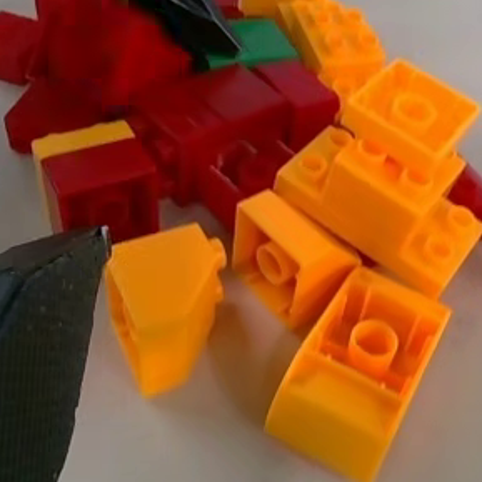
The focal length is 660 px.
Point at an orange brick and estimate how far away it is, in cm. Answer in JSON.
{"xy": [339, 407], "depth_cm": 15.8}
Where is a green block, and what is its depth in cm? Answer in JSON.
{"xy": [266, 44], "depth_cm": 26.1}
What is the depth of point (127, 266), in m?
0.167
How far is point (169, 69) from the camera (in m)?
0.234
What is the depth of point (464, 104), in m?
0.202
